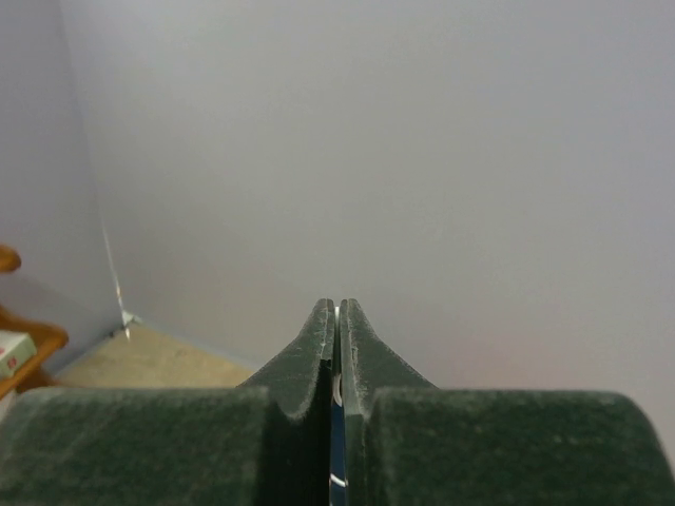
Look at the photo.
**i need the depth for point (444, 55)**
Somewhere near 51.3 centimeters.

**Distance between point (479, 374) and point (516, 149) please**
Best guess: 34.1 centimeters.

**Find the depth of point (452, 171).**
Maybe 56.5 centimeters.

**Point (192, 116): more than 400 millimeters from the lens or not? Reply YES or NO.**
YES

